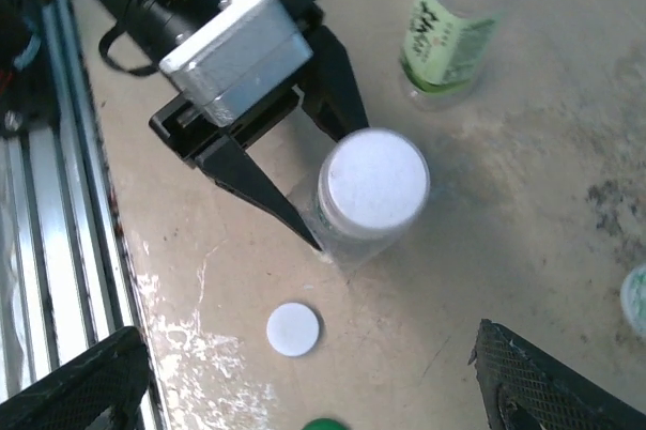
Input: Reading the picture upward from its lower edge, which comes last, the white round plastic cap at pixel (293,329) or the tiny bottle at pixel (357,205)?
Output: the tiny bottle
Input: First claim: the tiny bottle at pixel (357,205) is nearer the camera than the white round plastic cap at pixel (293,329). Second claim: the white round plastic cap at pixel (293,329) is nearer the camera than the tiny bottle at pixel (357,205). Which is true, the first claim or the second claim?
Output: the first claim
